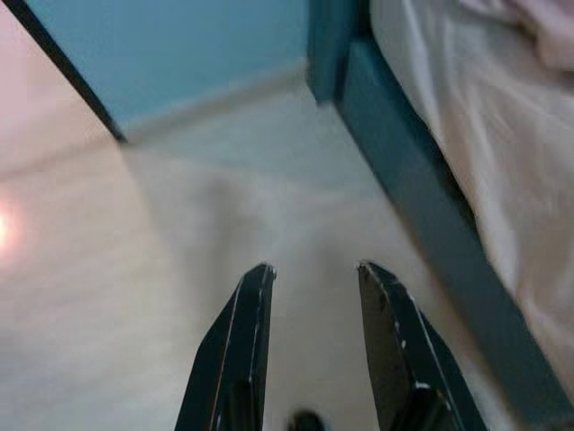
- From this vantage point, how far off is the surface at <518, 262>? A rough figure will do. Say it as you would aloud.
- forty-four centimetres
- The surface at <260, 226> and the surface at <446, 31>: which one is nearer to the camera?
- the surface at <446, 31>
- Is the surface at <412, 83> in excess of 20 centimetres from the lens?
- yes
